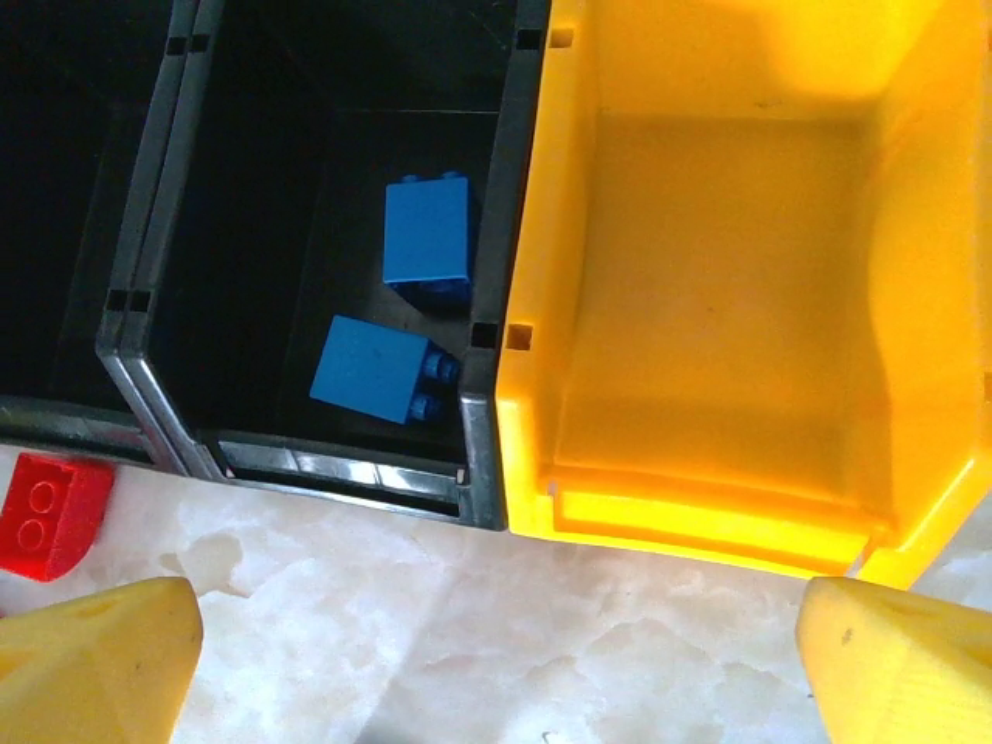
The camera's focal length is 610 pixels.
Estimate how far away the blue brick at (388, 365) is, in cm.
21.5
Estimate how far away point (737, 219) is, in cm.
23.1
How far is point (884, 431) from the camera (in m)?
0.181
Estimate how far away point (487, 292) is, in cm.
16.7
